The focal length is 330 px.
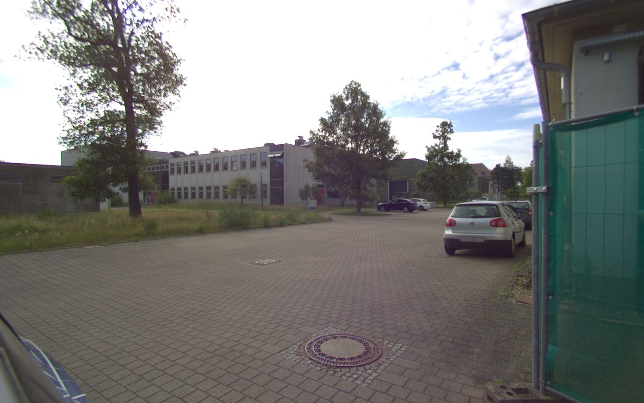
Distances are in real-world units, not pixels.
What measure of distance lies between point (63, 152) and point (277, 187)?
23581mm

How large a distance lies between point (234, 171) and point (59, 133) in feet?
92.4

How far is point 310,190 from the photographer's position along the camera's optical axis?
44879mm

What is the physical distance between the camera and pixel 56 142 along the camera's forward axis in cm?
1853

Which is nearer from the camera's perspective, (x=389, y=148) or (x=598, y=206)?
(x=598, y=206)

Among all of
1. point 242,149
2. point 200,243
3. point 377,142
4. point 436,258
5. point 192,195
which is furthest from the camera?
point 192,195

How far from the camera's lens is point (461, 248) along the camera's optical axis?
30.4ft

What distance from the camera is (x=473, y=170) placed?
5200 cm

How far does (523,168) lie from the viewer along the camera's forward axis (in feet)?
235

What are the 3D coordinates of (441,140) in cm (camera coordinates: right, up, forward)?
(1996, 927, 5382)

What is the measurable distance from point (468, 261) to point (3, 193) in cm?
3050

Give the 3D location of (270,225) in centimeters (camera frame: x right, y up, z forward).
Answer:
(-241, -129, 1750)

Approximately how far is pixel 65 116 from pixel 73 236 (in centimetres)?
1250

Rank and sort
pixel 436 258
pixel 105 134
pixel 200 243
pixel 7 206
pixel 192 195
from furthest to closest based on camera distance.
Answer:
pixel 192 195
pixel 7 206
pixel 105 134
pixel 200 243
pixel 436 258

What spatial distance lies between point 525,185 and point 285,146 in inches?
2282

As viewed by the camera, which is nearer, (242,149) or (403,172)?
(242,149)

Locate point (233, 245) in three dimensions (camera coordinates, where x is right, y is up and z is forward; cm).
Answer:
(-288, -151, 1152)

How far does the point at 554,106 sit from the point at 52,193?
3214 centimetres

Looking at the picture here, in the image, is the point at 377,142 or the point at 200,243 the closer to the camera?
the point at 200,243

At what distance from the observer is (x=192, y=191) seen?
52296mm

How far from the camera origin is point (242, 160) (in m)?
45.5

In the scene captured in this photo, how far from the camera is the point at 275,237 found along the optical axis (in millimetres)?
13662

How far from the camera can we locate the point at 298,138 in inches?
2067
